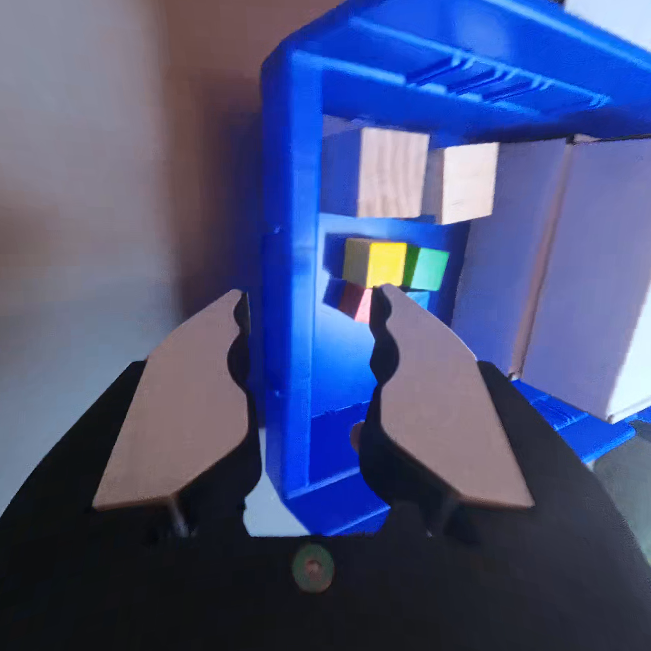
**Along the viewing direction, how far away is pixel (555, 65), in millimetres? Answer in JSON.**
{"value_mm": 134}

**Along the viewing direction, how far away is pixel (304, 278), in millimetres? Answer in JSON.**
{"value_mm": 151}

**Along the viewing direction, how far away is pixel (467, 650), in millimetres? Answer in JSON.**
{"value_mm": 44}

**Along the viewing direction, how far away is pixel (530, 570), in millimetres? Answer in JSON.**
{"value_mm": 55}

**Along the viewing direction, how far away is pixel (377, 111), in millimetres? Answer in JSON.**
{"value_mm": 176}

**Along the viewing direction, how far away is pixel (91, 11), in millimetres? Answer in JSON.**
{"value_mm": 128}

